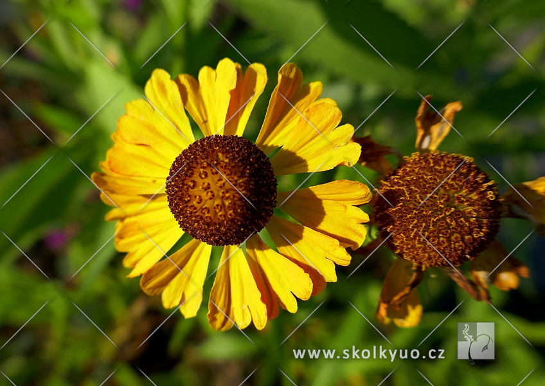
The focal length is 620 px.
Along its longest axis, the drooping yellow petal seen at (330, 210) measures 1.5cm.
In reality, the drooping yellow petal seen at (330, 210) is 0.9cm wide.
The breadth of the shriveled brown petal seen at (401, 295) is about 0.7cm.
